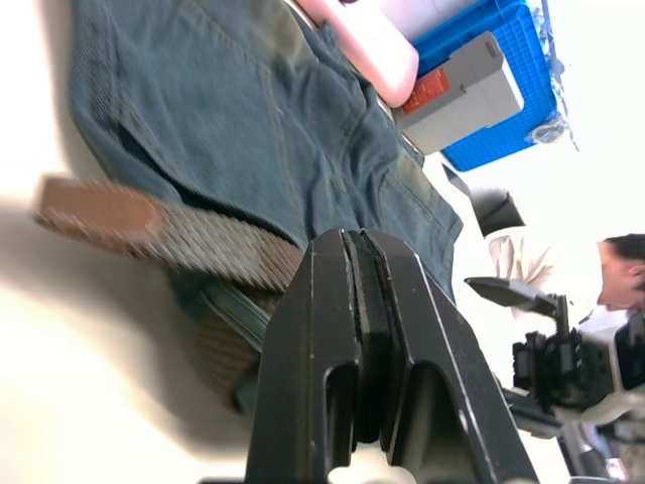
Q1. Check: the spot at (15, 114) nearer than 0.3 metres to camera? True or false?
A1. True

Q2. Please tell me the depth of the spot at (566, 397) as seen from the camera. Roughly is fine.
A2. 0.28 metres

Q3. What is the depth value of the spot at (394, 311)? Roughly is fine.
A3. 0.06 metres

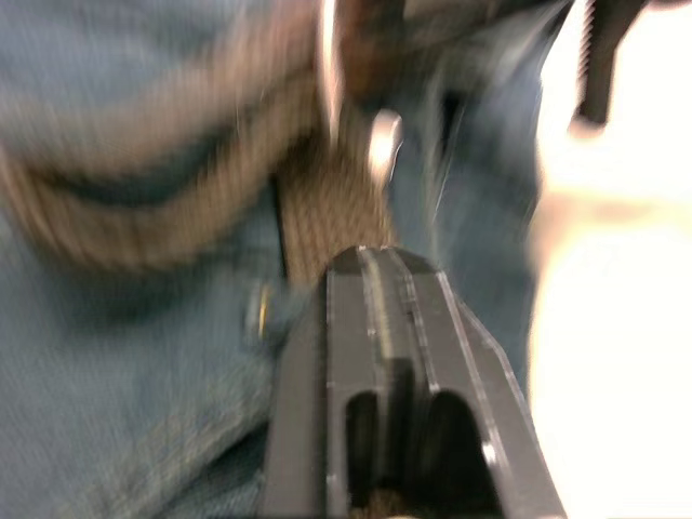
Q4. Check: the spot at (615, 463) nearer than 0.08 metres to camera? True or false?
A4. False

Q5. Please tell me the depth of the spot at (185, 42) as seen from the camera. Roughly is fine.
A5. 0.12 metres

Q6. What is the depth value of the spot at (482, 229)? Roughly is fine.
A6. 0.15 metres

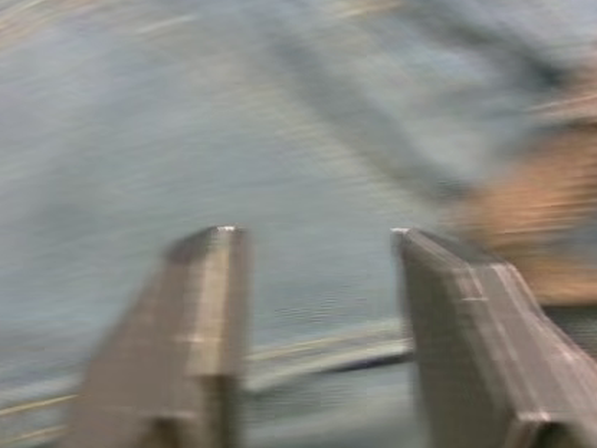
Q7. Check: the spot at (184, 389) nearer than 0.042 metres to camera? True or false?
A7. False

Q8. Please tell me the depth of the spot at (410, 308) as seen from the camera. Roughly is fine.
A8. 0.09 metres

Q9. What is the depth value of the spot at (7, 29)? Roughly is fine.
A9. 0.20 metres

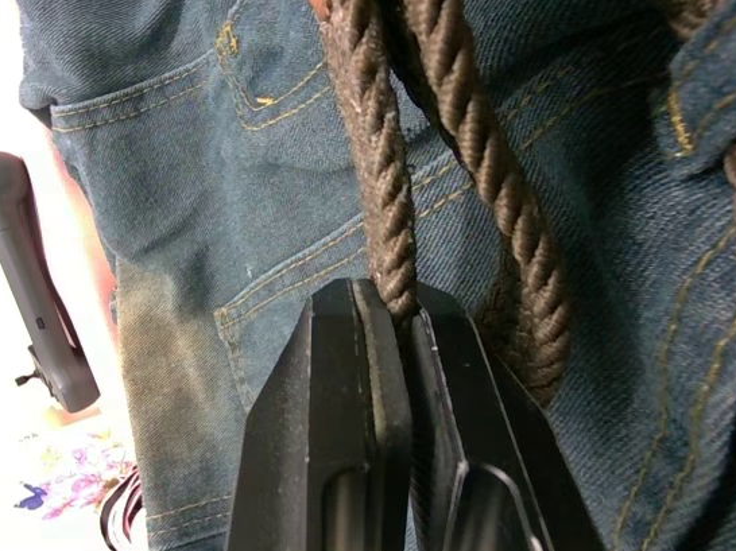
Q10. Check: the spot at (608, 190) nearer than 0.22 metres to camera? True or false?
A10. True

Q11. Please tell me the depth of the spot at (72, 155) as seen from the camera. Roughly is fine.
A11. 0.20 metres

Q12. What is the depth value of the spot at (616, 235)? Roughly is fine.
A12. 0.09 metres

